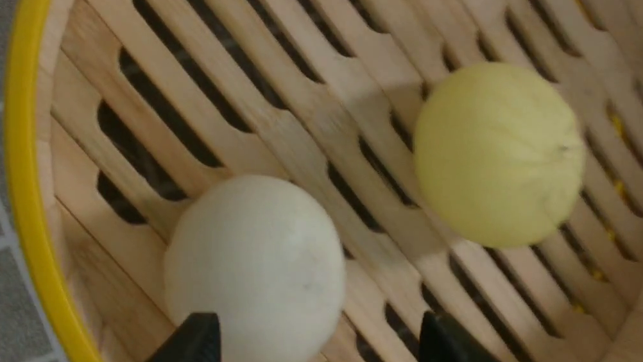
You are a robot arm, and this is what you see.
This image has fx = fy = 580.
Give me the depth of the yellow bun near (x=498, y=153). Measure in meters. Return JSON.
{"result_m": 0.159}
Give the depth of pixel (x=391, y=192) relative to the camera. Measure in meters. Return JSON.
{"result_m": 0.189}
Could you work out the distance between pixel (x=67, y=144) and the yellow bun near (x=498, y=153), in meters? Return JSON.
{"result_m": 0.118}
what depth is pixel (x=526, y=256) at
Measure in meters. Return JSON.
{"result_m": 0.203}
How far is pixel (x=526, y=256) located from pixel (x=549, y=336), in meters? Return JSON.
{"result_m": 0.030}
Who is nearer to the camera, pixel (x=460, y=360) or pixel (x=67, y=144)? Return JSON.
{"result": "pixel (x=460, y=360)"}
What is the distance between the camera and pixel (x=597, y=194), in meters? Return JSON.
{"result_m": 0.208}
